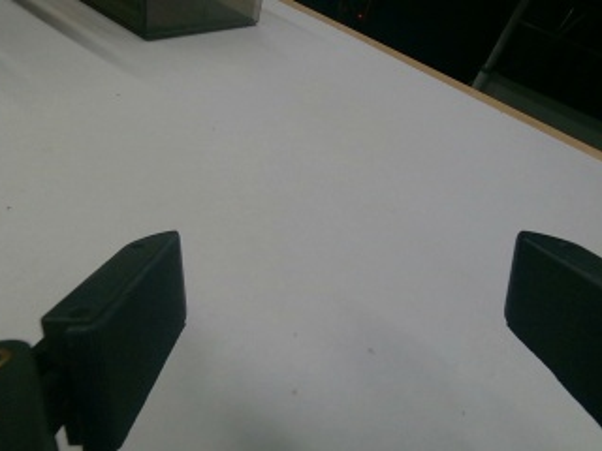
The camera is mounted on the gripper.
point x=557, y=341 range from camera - 8.2 cm
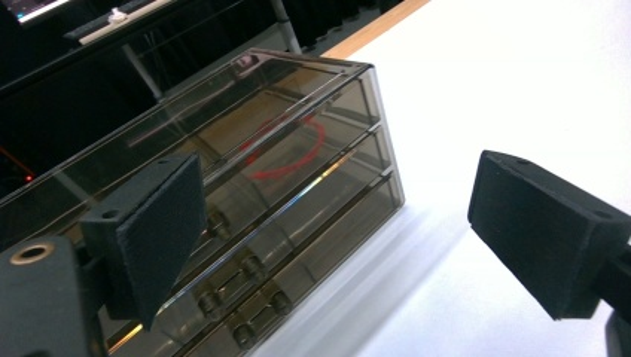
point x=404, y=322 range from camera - 16.9 cm
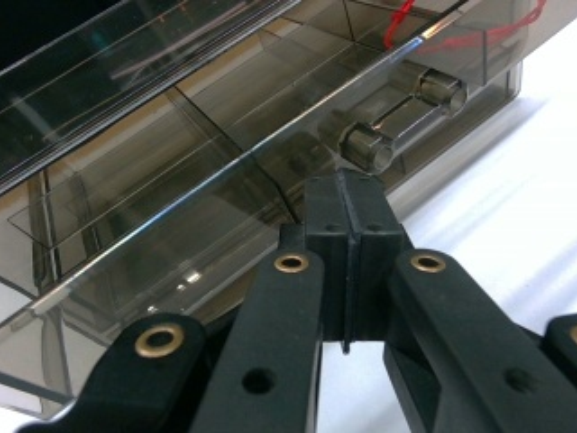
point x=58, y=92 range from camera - 21.5 cm
